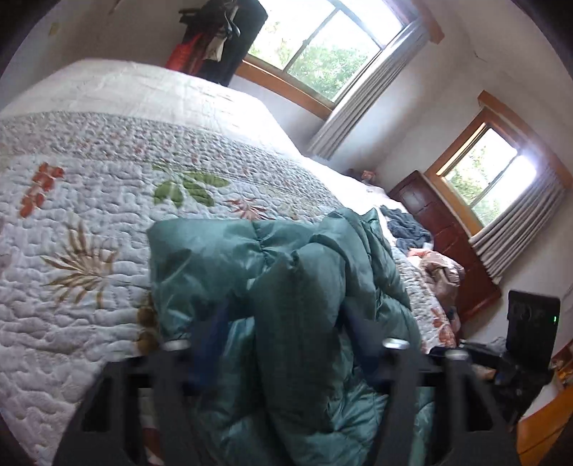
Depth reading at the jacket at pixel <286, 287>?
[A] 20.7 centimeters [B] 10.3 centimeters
B
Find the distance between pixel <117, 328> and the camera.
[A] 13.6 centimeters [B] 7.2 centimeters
A
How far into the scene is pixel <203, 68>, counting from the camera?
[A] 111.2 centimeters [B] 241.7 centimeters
A
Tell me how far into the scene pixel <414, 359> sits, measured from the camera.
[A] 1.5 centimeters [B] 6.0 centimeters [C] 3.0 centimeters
B
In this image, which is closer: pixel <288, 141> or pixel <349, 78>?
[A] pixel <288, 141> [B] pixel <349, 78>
A
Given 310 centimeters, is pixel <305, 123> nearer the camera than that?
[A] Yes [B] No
A
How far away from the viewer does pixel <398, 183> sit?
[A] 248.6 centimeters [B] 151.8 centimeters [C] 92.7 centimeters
A
